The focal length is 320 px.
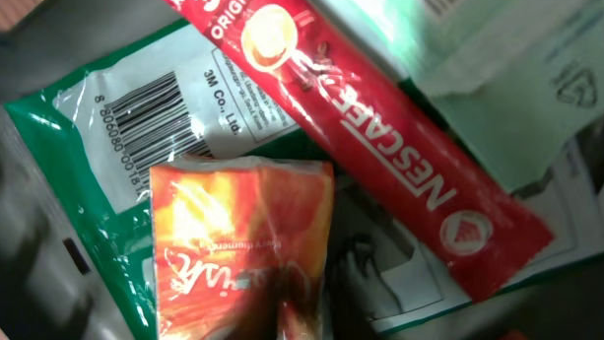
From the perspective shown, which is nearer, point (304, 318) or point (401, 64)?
point (304, 318)

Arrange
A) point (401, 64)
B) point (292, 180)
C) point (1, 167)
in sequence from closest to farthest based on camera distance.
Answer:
point (292, 180), point (401, 64), point (1, 167)

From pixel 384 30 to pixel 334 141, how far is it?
0.038 meters

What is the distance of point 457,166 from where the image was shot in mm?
99

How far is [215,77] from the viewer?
0.347 ft

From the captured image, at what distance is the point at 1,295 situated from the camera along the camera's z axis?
0.128 m

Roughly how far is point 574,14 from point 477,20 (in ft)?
0.078

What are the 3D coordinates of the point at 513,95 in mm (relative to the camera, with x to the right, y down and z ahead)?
(61, -21, 91)

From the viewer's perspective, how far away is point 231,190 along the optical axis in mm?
79

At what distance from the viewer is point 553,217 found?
0.112 m

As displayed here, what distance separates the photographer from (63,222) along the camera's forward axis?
12.5 cm

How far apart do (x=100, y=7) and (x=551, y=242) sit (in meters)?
0.179

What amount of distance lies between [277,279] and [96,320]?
4.02 inches

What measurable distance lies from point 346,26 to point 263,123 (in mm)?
41

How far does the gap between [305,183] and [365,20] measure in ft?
0.192

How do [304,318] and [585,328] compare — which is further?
[585,328]

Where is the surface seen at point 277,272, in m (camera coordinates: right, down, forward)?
(-0.006, 0.026, 0.081)

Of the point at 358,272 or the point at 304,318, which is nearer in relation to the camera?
the point at 304,318

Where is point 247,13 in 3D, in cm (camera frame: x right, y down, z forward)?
(-1.6, -4.5, 9.3)

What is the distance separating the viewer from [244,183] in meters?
0.079

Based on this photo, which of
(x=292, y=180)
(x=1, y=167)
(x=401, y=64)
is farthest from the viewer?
(x=1, y=167)

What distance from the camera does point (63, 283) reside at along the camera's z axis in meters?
0.131

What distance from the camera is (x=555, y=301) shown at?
121mm
